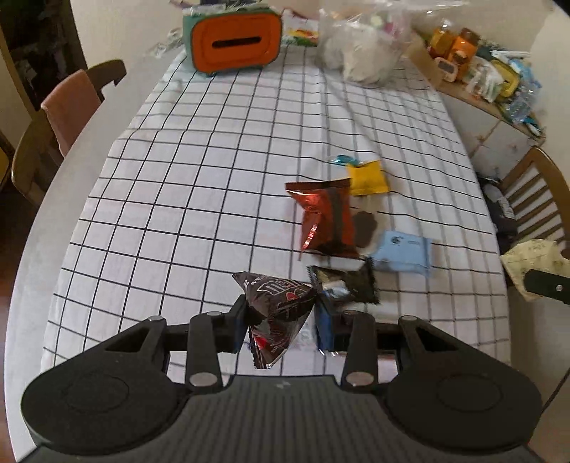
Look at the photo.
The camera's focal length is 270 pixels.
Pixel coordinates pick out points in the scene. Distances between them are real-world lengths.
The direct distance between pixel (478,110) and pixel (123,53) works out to 130.2 centimetres.
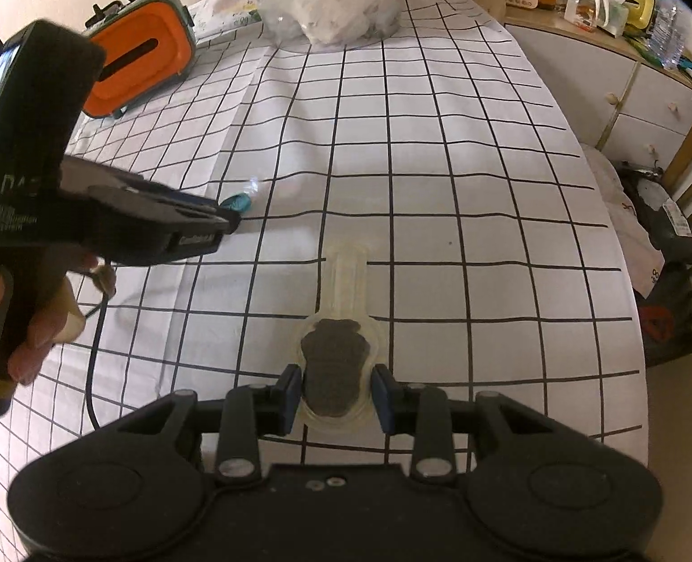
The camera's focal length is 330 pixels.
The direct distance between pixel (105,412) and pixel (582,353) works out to 34.1 centimetres.
